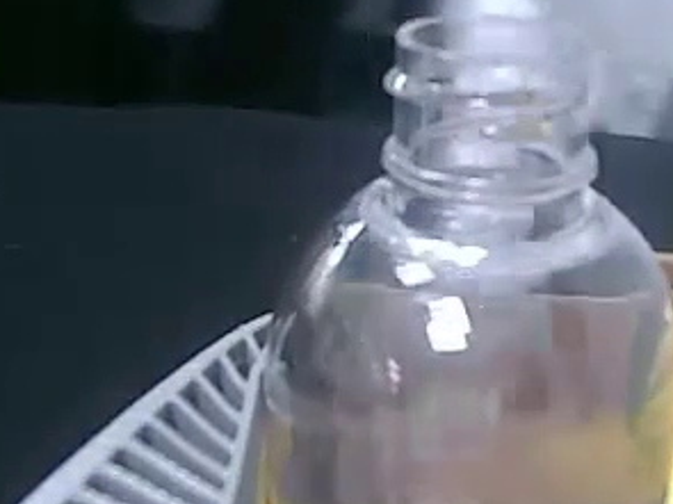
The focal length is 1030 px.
Question: Quick sanity check: the spot at column 62, row 172 more than 60 centimetres out from the camera?
a. No
b. Yes
Answer: a

Question: How far from the camera would you say the spot at column 101, row 425 is?
a. 32.0 centimetres
b. 69.2 centimetres
Answer: a

Question: Say the depth of the spot at column 665, row 491.
a. 4.7 centimetres
b. 9.9 centimetres
c. 2.3 centimetres
d. 20.6 centimetres
Answer: b

Question: what depth is the spot at column 325, row 359 at
a. 10.3 centimetres
b. 6.3 centimetres
Answer: a

Question: Can you tell if the spot at column 3, row 281 is closer to the camera than the spot at column 557, row 295?
a. No
b. Yes
Answer: a

Question: Give me the direct distance from the spot at column 566, row 397 to the spot at column 101, row 425.
a. 24.5 centimetres
b. 4.1 centimetres
c. 7.5 centimetres
d. 13.5 centimetres
Answer: a

Question: distance camera the spot at column 566, row 397
a. 9.5 centimetres
b. 6.2 centimetres
Answer: a

